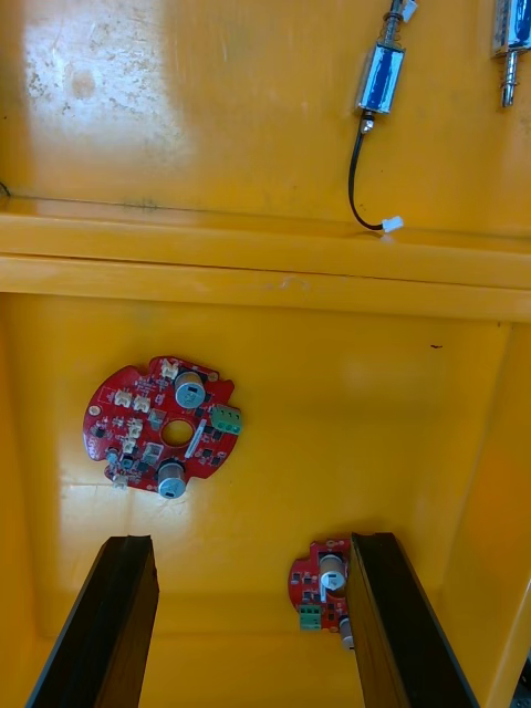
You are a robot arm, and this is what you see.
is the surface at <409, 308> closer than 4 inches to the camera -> Nope
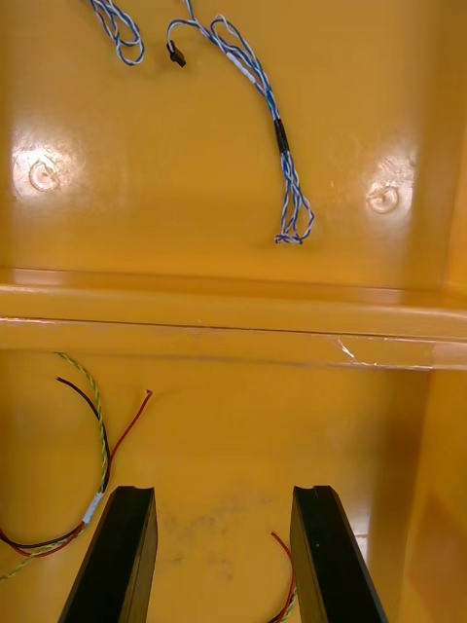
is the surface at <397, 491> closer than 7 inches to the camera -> Nope
